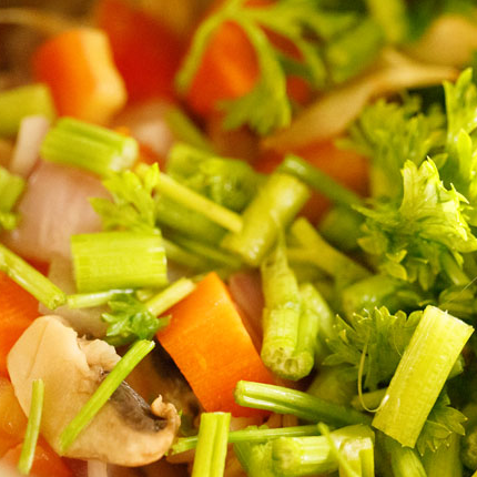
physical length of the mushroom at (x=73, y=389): 0.033 m.
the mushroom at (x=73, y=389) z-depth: 0.217 m.
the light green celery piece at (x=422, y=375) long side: 0.024 m.
